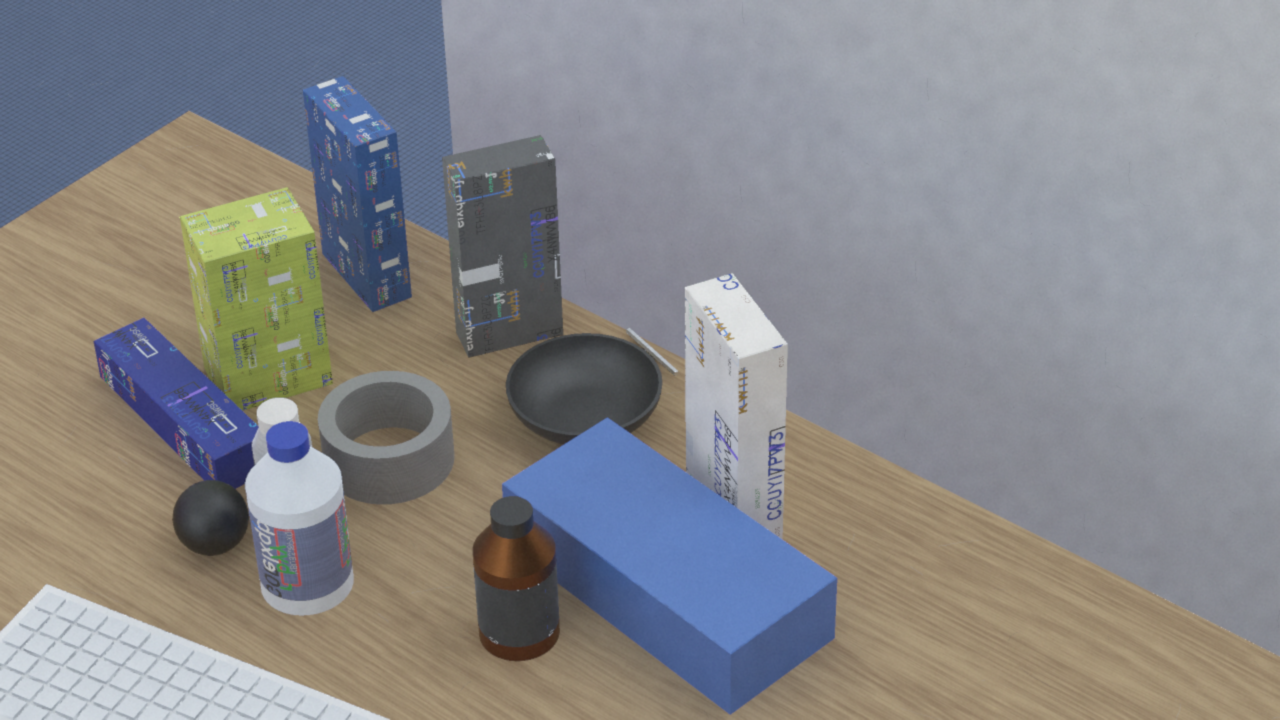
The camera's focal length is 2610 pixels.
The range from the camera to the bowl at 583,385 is two hundred ten centimetres.
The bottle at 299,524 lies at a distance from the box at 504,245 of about thirty-three centimetres.
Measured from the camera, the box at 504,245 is two hundred eight centimetres away.
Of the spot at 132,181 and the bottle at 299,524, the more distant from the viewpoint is the spot at 132,181.
